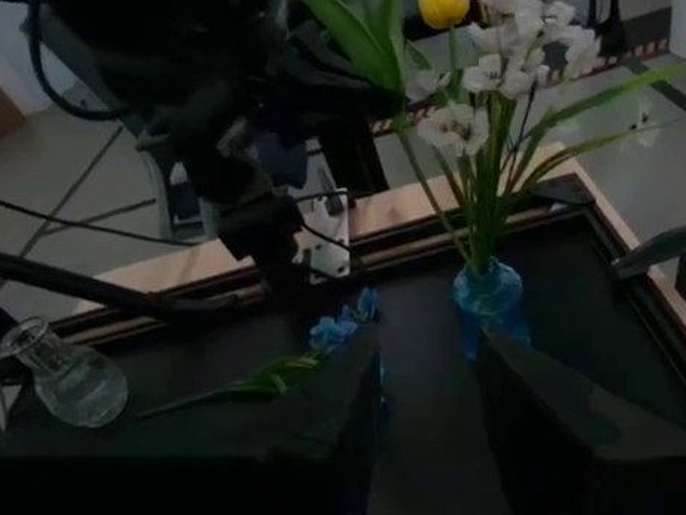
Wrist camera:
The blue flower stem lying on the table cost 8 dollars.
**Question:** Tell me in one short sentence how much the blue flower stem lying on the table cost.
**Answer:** It cost 8 dollars.

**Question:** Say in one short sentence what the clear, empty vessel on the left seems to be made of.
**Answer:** It seems to be made of glass.

**Question:** From where the camera is, is point <132, 150> the more distant one compared to point <325, 287>?
**Answer:** yes

**Question:** I'd like to know which is nearer the camera: point <136, 280> or the vase at <490, 296>.
**Answer:** the vase at <490, 296>

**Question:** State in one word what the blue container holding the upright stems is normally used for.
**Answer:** Flowers

**Question:** distance from point <136, 280> to the vase at <490, 296> (millimeters)? Roughly is fine.
**Answer:** 566 mm

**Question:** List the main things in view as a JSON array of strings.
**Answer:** ["blue vase", "clear vase", "white flowers", "yellow flower", "blue flower", "robot arm", "gripper fingers", "black tabletop", "cable"]

